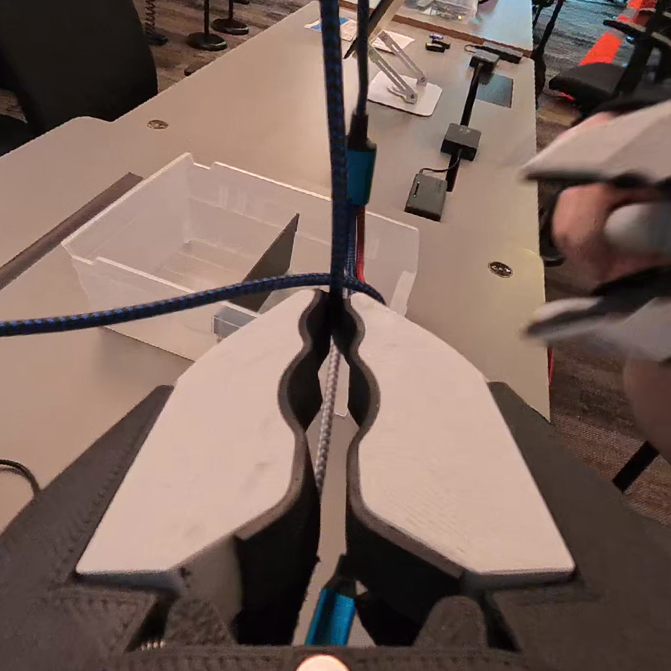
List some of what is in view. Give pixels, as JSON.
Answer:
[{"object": "clear plastic bin", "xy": [217, 245]}, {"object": "blue plug", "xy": [359, 179]}]

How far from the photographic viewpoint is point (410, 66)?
4.115 ft

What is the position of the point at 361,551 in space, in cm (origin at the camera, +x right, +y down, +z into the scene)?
(0.4, 3.0, 7.2)

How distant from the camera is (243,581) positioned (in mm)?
68

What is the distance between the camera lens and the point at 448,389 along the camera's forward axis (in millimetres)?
94

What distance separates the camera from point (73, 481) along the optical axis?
77mm

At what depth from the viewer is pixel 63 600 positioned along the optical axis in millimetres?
62

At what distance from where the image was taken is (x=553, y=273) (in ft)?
6.65

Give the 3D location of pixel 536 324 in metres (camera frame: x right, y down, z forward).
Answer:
(0.069, -0.004, 0.175)

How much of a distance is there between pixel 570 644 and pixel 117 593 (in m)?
0.05

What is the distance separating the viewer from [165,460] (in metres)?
0.08

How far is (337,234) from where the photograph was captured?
0.406 ft
